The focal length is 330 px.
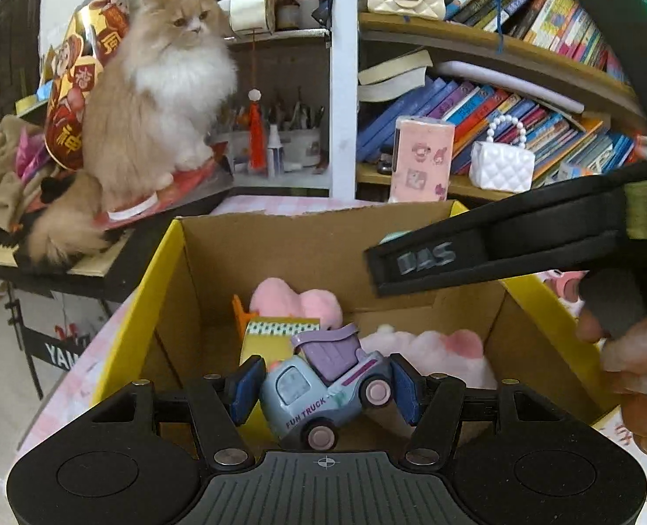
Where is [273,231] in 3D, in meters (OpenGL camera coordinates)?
(-0.039, 0.024, -0.256)

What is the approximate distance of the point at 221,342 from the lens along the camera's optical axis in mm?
280

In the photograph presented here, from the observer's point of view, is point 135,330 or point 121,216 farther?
point 121,216

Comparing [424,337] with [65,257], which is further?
[65,257]

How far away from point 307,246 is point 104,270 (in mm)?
299

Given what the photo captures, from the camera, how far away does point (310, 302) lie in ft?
0.873

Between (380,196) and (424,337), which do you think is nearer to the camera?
(424,337)

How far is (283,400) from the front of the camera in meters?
0.109

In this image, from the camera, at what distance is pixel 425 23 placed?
39.7 cm

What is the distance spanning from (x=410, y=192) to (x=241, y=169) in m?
0.385

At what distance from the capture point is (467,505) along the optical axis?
0.135ft

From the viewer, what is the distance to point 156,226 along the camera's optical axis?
434mm

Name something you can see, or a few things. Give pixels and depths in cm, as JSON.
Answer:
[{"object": "fluffy cat", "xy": [160, 90], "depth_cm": 39.5}, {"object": "yellow tape roll", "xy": [265, 335], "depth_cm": 17.9}, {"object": "open yellow cardboard box", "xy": [152, 304], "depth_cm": 17.1}, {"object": "grey-and-purple toy truck", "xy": [327, 392], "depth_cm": 11.1}]

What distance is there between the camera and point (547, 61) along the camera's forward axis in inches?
15.86

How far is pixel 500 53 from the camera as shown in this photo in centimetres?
44.9

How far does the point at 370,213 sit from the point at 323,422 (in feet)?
0.611

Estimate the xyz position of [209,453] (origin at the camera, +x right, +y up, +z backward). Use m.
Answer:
(-0.025, -0.040, -0.058)

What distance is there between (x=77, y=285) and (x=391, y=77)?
1.941 ft
